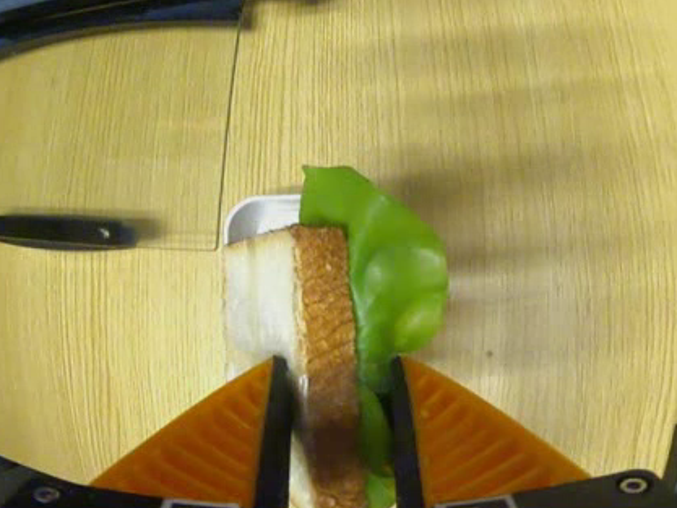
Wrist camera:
Relative to the camera, the point at (518, 228) sits at a depth of 27 cm.
The distance from the camera to the point at (650, 8) comes out to 25 cm.
The scene depth at the sandwich @ (330, 341) is 13 cm.
Measured from the camera, the point at (286, 208) is 27 cm away.
Comparing how far the point at (362, 294) and the point at (392, 148) are from the camera, the farther is the point at (392, 148).
The camera is separated from the point at (185, 239) by 30 cm.
Measured point to point, the point at (286, 208) and the sandwich @ (330, 341) are 14 cm apart.
From where the picture was taken, the point at (617, 323) is about 26 cm away.
